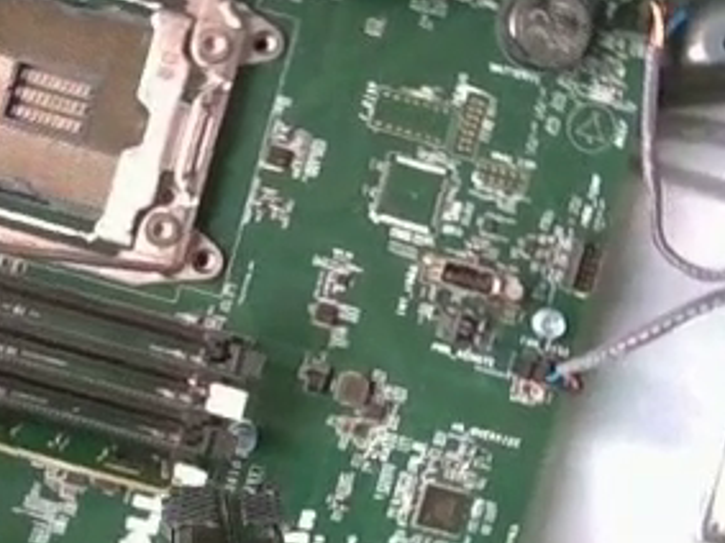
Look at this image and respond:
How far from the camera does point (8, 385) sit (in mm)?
237

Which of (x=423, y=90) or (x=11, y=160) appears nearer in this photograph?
(x=11, y=160)

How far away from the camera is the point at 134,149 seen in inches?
9.32

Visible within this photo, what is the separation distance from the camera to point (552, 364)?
25.3cm

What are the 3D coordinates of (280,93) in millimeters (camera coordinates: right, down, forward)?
(-20, -44, 248)

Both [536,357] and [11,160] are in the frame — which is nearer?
[11,160]

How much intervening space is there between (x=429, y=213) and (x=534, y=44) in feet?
0.16

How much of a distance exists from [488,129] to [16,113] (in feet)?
0.38

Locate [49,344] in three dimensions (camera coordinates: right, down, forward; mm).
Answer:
(-75, 18, 236)

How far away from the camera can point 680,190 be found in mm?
287

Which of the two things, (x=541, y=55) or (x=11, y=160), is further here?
(x=541, y=55)

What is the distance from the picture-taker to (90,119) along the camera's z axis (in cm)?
23.6

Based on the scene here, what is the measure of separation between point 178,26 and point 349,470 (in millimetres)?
117

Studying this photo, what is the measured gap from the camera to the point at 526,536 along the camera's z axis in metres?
0.28

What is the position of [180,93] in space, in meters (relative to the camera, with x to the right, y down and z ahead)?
(-0.044, -0.043, 0.238)

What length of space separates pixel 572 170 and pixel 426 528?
0.10 metres

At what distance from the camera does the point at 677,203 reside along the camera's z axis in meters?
0.29

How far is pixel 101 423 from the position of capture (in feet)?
0.79

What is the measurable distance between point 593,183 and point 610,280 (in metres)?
0.03

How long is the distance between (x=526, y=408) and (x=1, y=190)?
0.14 m

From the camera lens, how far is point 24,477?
24.3 centimetres
